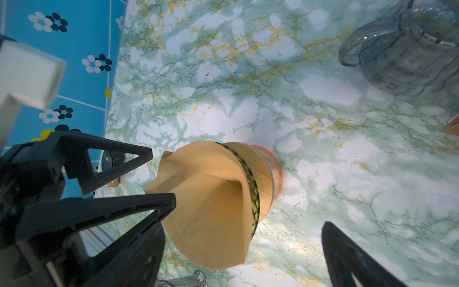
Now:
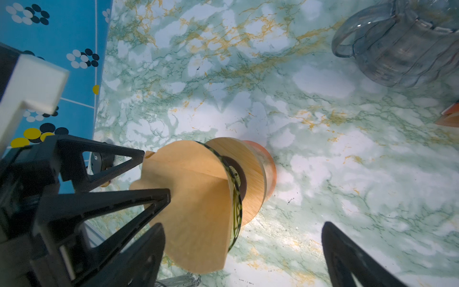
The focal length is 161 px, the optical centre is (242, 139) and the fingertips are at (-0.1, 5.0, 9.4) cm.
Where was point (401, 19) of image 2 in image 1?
[406, 32]
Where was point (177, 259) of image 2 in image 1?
[192, 257]
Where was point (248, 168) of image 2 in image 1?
[256, 172]
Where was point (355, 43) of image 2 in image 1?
[361, 53]
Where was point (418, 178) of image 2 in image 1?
[424, 186]
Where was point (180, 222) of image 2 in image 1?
[192, 222]
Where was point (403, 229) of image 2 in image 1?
[410, 236]
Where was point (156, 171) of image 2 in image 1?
[171, 172]
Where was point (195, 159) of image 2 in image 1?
[211, 160]
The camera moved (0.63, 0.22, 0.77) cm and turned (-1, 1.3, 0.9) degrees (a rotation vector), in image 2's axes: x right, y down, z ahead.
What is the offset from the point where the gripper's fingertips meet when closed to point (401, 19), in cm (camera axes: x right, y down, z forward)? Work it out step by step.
Same point in image 1: (406, 32)
Lens distortion: small
With the camera's turn undone = (406, 32) rotated by (1, -1.3, -0.9) degrees = (399, 28)
Disparity in y = 28 - 19 = 9 px, too small to triangulate
Estimated depth: about 13.9 cm
Right of the camera: about 13.8 cm
Down from the camera: about -9.9 cm
Offset = (right, down, depth) - fingertips = (13.8, -9.9, 13.9) - (-0.1, 5.0, 9.4) = (13.9, -14.9, 4.5) cm
Between the fingers? no
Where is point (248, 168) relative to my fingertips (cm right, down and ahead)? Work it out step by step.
Same point in image 1: (256, 172)
Lens distortion: small
With the camera's turn undone = (256, 172) rotated by (1, -1.3, -0.9) degrees = (253, 169)
Disparity in x = 253 - 248 = 5 px, too small to triangulate
Estimated depth: about 17.7 cm
Right of the camera: about 0.6 cm
Down from the camera: about 3.0 cm
Offset = (right, down, depth) - fingertips = (0.6, 3.0, 17.7) - (-0.1, 5.0, 9.4) = (0.7, -2.0, 8.3) cm
Between the fingers? no
